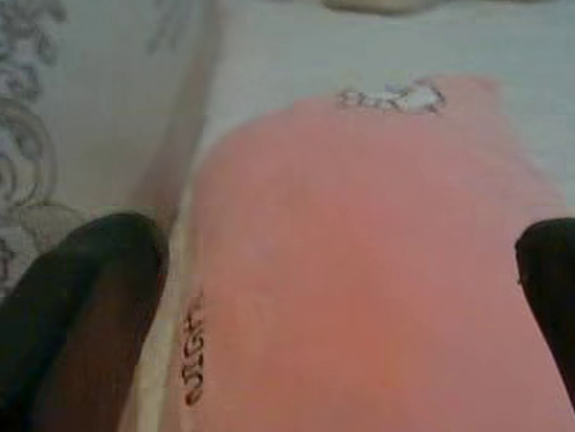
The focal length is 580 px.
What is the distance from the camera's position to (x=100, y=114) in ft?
1.278

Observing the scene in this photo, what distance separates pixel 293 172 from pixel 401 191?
0.230 feet

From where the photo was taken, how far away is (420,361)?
21.9 cm

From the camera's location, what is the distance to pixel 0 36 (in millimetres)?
305

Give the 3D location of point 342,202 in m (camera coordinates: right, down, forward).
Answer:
(0.028, -0.007, 0.302)

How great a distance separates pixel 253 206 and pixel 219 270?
0.155 feet

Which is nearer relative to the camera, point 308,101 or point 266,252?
point 266,252

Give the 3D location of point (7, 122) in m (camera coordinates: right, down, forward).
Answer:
(-0.138, -0.046, 0.287)

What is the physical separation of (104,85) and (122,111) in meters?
0.026

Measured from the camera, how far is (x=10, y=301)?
7.1 centimetres

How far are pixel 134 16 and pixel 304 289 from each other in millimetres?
363

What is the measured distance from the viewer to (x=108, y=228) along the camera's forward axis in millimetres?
94

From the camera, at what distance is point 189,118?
60.0 cm

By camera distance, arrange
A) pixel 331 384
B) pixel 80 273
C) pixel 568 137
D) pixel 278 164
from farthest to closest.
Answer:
1. pixel 568 137
2. pixel 278 164
3. pixel 331 384
4. pixel 80 273

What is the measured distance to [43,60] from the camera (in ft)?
1.113

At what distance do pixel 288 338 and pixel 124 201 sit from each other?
193mm

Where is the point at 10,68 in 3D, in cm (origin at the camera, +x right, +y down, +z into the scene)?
(-14.6, -7.7, 30.4)

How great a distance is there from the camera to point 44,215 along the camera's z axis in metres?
0.293

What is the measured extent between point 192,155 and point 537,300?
1.657 ft

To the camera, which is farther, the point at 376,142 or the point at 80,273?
the point at 376,142

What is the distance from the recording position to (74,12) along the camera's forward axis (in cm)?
39.7

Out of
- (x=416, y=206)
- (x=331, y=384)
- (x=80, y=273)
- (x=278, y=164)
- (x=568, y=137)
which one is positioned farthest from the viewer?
(x=568, y=137)
